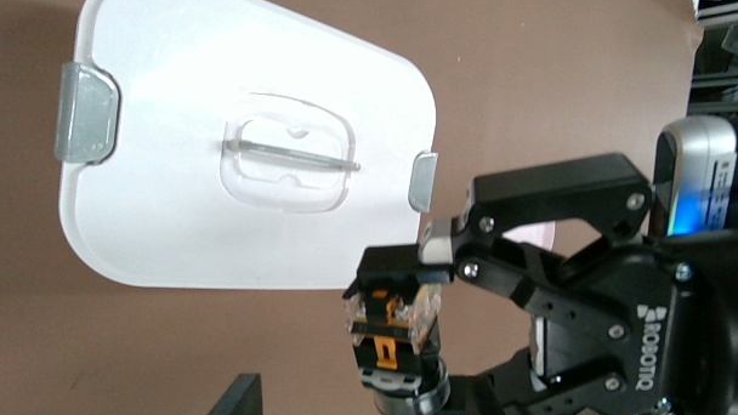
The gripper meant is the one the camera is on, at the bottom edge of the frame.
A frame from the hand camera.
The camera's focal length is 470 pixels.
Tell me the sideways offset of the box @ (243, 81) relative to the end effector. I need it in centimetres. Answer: Maybe 10.9 centimetres to the left.
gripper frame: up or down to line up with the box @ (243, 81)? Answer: Move up.
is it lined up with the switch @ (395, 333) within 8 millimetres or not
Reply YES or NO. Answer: NO
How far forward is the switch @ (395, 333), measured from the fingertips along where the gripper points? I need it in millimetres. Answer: 40 millimetres forward.
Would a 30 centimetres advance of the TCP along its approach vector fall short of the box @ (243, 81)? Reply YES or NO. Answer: NO
